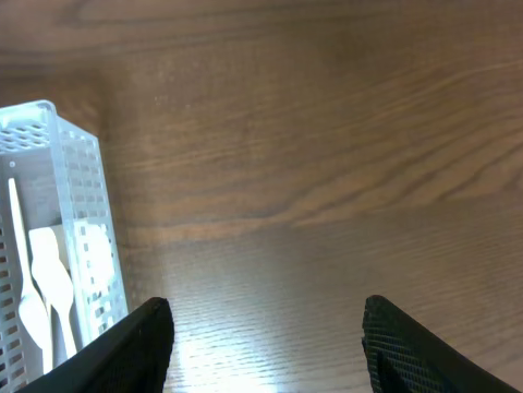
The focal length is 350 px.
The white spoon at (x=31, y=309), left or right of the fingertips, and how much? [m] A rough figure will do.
Left: 0.22 meters
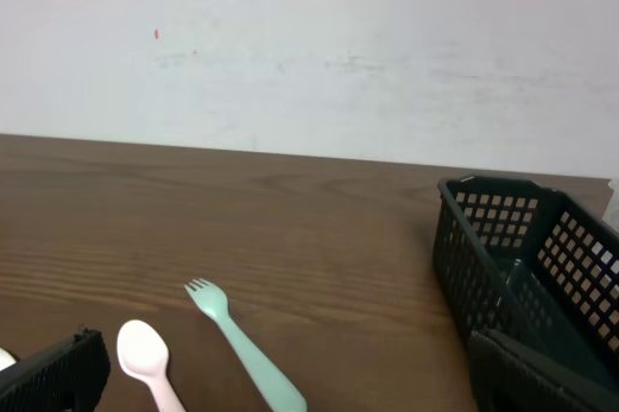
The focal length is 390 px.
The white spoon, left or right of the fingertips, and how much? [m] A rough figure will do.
Left: 0.10 meters
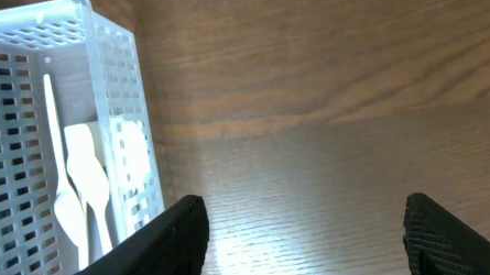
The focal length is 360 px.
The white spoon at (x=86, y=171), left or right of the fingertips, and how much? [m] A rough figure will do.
Left: 0.20 meters
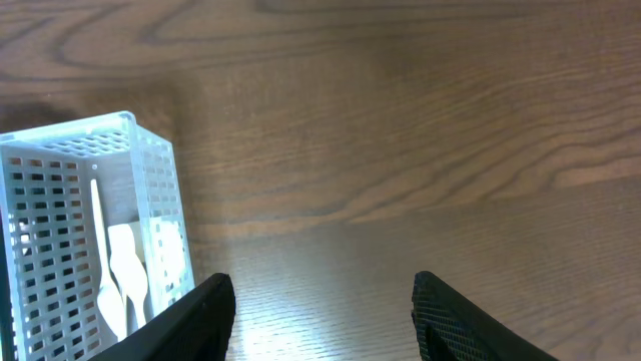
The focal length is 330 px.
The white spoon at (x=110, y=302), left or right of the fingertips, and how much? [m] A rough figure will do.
Left: 0.22 meters
